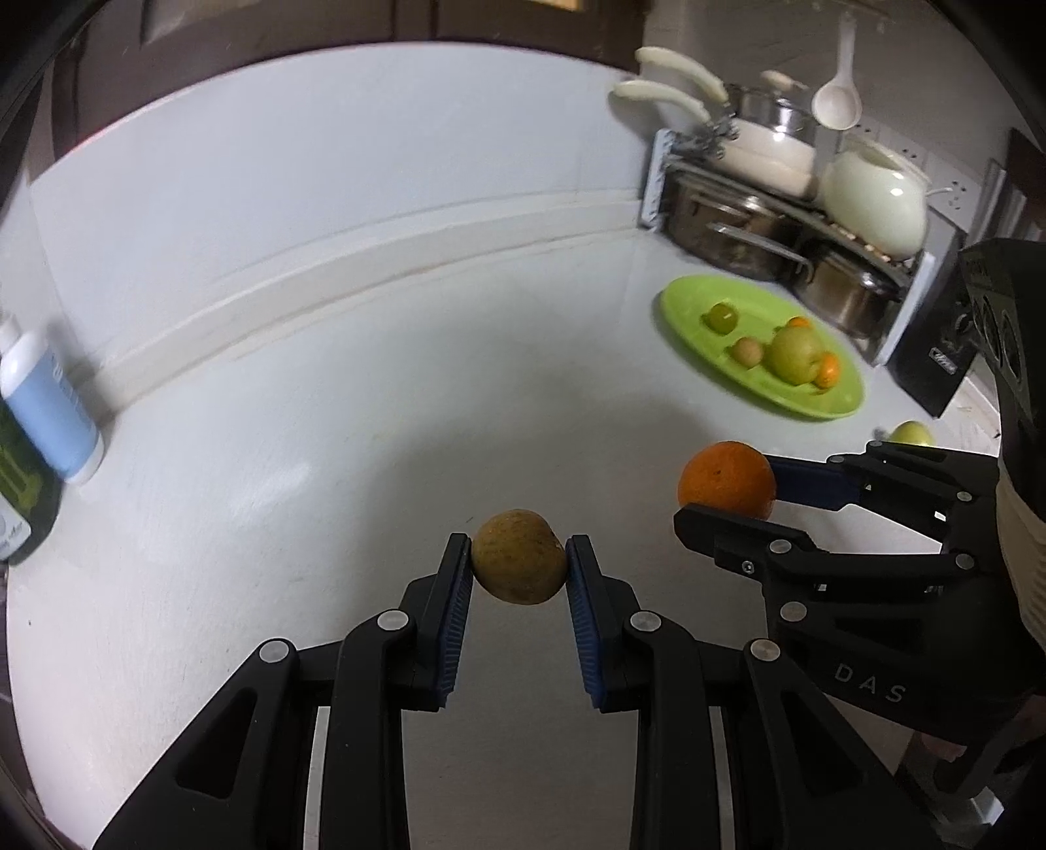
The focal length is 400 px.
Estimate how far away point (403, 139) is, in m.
0.288
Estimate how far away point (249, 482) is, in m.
0.205
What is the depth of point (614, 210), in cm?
49.4
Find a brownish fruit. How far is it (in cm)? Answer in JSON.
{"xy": [518, 556], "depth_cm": 10.2}
